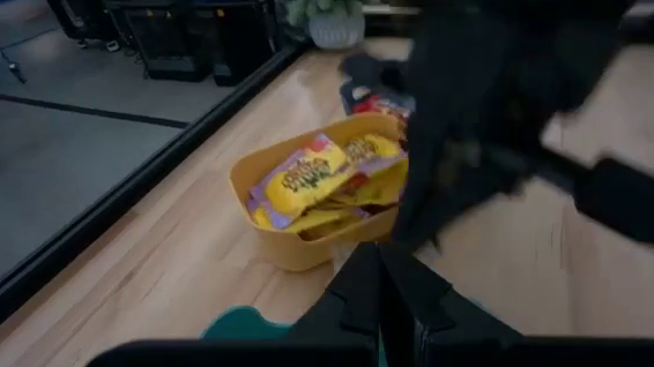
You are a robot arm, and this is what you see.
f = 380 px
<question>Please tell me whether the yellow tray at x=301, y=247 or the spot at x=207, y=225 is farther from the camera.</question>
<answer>the spot at x=207, y=225</answer>
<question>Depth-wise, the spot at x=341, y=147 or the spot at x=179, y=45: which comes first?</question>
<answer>the spot at x=341, y=147</answer>
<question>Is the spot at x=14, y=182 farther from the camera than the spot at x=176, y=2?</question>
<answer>no</answer>
